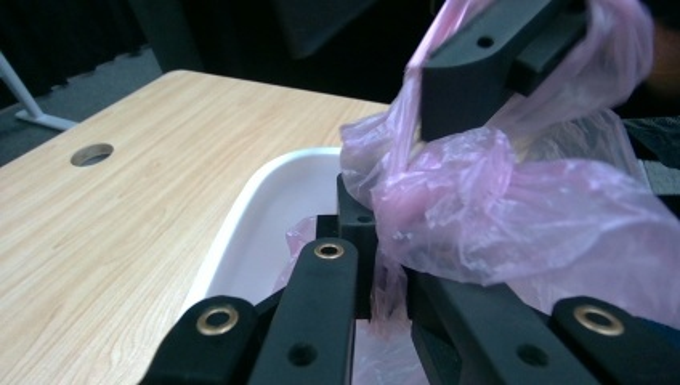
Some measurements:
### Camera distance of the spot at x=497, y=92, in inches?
The camera is 3.5 in from the spot at x=497, y=92.

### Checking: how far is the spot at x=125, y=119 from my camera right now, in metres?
The spot at x=125, y=119 sits about 0.501 m away.

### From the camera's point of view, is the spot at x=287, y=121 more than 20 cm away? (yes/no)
yes

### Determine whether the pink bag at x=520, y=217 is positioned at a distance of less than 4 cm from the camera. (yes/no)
no

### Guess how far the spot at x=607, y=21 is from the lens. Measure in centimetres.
I'd say 8.5 cm.

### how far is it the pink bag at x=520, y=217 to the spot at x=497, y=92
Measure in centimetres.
roughly 3.5 cm

